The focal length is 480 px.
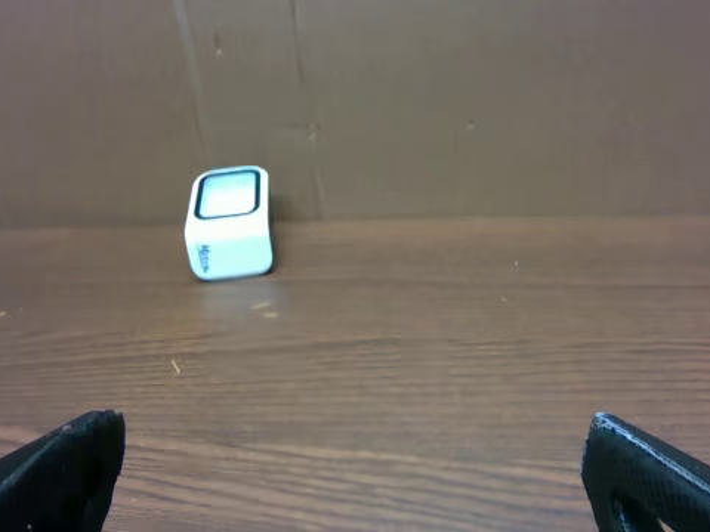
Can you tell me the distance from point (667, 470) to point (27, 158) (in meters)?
0.847

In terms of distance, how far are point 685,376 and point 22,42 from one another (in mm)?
818

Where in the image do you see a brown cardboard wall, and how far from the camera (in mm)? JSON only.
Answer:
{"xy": [474, 102], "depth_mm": 557}

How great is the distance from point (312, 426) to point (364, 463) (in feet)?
0.159

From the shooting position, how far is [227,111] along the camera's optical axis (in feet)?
2.010

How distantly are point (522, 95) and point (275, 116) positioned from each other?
11.69 inches

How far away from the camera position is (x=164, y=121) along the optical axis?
634mm

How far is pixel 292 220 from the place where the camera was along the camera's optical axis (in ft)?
2.186

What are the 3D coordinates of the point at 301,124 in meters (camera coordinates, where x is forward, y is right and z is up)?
(0.604, -0.068, 0.178)

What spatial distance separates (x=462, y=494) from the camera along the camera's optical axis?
0.275 metres

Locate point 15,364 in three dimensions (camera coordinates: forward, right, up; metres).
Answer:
(0.427, -0.307, -0.089)

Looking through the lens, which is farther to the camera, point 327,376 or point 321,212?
point 321,212

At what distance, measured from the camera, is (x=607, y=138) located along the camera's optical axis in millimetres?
548

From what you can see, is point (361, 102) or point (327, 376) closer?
point (327, 376)

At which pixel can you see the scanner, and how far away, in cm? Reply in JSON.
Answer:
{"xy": [231, 223], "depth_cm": 51.1}

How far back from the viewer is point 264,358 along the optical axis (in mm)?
402

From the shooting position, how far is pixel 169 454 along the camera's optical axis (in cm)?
31.9

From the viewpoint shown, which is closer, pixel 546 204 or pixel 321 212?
pixel 546 204

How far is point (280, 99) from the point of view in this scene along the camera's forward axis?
23.42 inches
